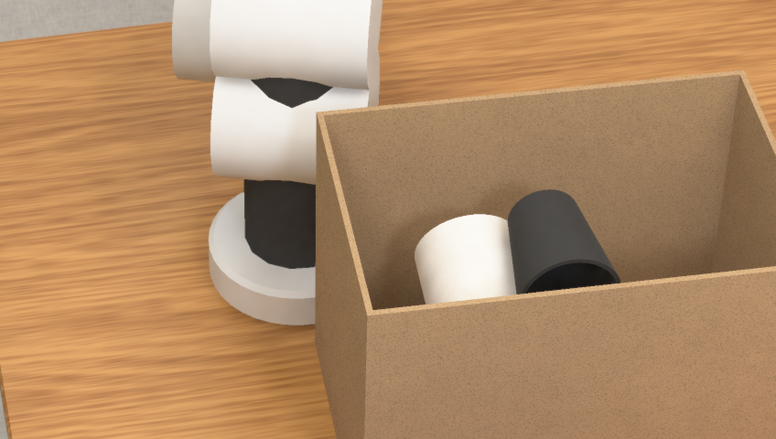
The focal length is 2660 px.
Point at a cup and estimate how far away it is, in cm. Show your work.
Pixel: (555, 245)
Opposite edges: (511, 245), (594, 235)
Size in pixels = √((594 - 511)² + (245 - 235)²) = 84 px
Actual size ≈ 5.6 cm
Distance from the camera = focal length · actual size / size in pixels = 2660 · 5.6 / 84 = 177.3 cm
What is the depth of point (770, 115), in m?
2.154
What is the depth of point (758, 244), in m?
1.840
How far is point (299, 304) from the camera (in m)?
1.942
